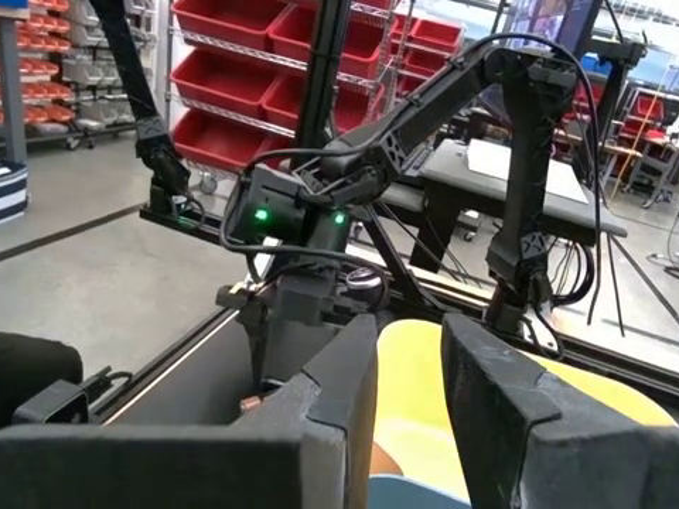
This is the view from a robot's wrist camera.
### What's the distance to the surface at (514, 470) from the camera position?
0.065 metres from the camera.

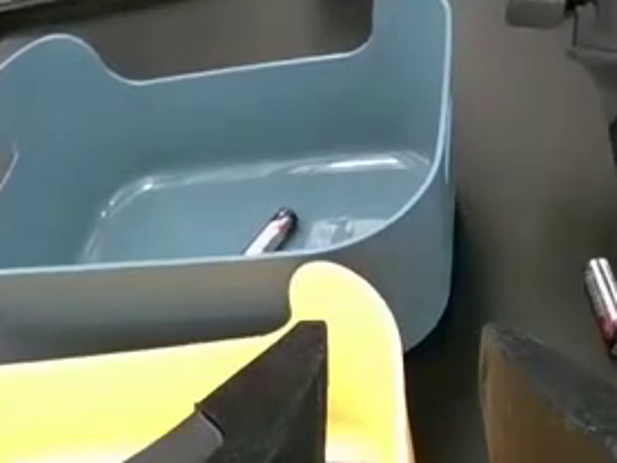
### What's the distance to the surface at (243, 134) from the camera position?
0.508 metres from the camera.

